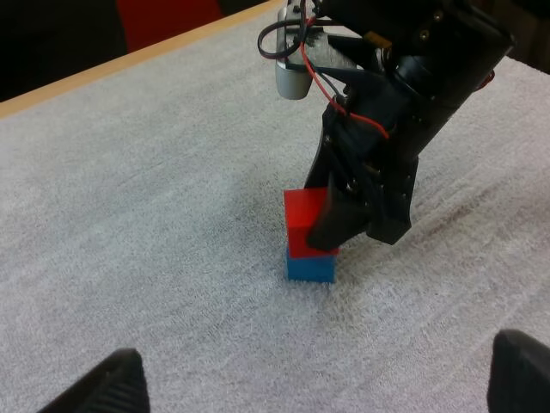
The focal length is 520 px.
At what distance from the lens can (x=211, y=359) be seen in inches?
14.59

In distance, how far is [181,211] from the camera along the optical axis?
18.26 inches

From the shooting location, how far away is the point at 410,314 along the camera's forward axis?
385 mm

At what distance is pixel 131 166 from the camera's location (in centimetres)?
50.5

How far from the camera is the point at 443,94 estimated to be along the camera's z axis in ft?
0.90

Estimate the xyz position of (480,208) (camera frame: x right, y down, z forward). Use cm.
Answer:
(16.7, -0.6, 45.2)

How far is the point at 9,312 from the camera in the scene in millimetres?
401

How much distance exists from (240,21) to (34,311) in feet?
1.50

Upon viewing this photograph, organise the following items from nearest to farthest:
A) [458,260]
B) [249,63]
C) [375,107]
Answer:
[375,107], [458,260], [249,63]

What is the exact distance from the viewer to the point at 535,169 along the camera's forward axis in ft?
1.57

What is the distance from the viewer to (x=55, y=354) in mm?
376

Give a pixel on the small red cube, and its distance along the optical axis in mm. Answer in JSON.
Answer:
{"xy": [306, 216], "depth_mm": 351}

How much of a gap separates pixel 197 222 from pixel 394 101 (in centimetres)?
22.7

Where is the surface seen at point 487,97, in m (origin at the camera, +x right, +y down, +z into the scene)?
(0.212, -0.124, 0.555)

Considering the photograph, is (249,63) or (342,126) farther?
(249,63)

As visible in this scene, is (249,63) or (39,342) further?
(249,63)

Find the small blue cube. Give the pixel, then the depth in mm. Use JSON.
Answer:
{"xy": [309, 268], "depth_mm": 383}

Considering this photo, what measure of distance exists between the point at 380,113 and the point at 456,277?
0.568 ft

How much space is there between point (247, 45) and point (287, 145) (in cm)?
19.9
